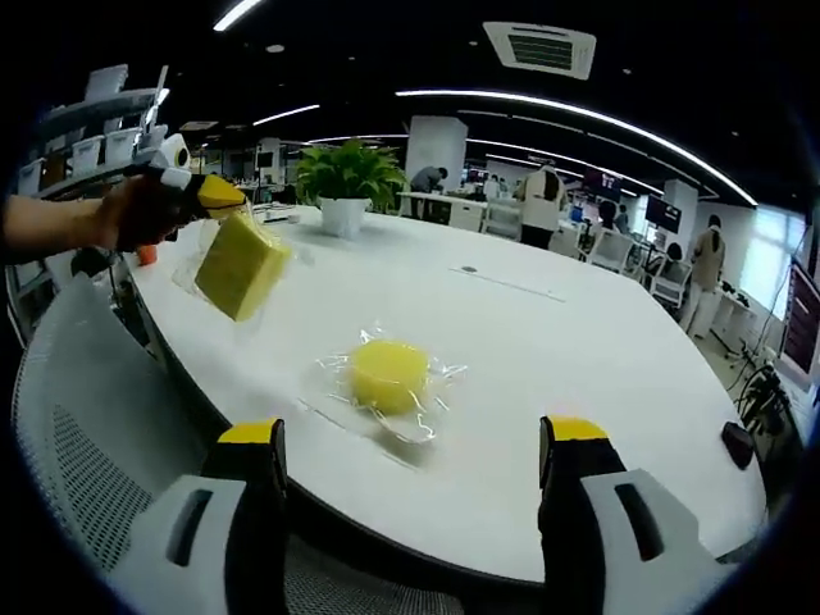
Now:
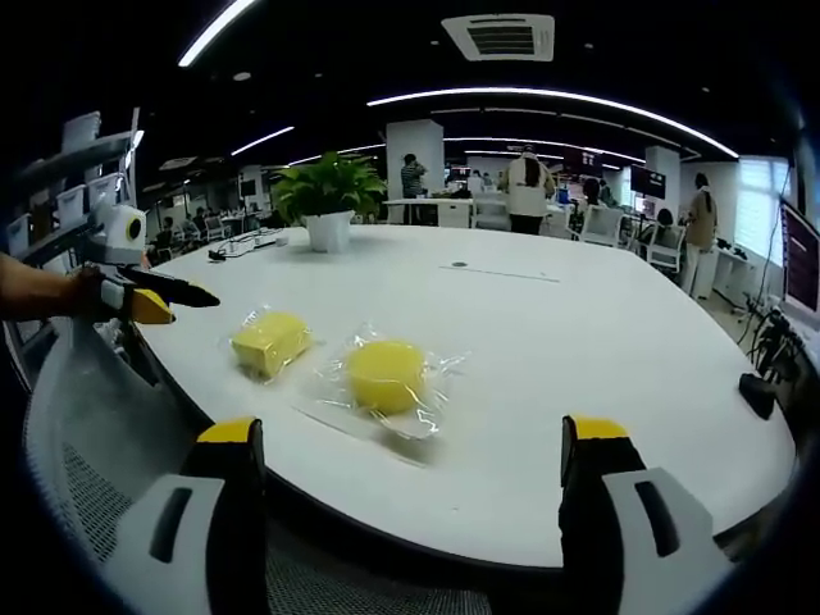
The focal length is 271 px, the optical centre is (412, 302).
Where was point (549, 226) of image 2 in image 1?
[558, 241]
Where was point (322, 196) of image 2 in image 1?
[341, 181]
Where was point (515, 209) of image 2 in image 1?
[528, 220]
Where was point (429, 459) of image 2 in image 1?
[424, 464]
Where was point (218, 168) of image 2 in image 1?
[237, 136]
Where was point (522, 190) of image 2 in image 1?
[538, 202]
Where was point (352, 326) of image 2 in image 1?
[359, 319]
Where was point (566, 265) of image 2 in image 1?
[573, 286]
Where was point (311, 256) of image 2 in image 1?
[322, 239]
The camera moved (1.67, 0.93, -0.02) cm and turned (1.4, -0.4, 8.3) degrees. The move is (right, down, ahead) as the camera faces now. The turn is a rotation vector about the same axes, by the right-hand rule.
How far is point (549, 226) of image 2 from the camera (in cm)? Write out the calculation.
In image 1: (558, 241)
Lens distortion: too large to triangulate
Depth by eye ≈ 272.6 cm
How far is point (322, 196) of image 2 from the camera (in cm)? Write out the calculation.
In image 1: (341, 181)
Lens distortion: too large to triangulate
Depth by eye ≈ 74.3 cm
